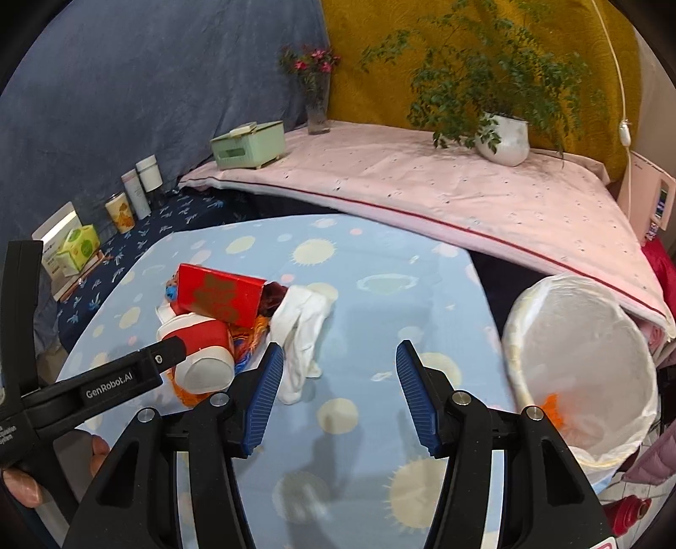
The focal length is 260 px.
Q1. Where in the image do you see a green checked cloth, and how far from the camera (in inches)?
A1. Not found

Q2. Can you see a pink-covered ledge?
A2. Yep

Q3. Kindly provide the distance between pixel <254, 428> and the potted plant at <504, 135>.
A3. 29.0 inches

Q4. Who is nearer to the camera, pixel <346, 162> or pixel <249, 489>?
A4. Pixel <249, 489>

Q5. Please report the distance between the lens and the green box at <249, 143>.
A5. 22.5 inches

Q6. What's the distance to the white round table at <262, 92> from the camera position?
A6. White round table not found

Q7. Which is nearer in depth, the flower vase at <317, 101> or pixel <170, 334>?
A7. Pixel <170, 334>

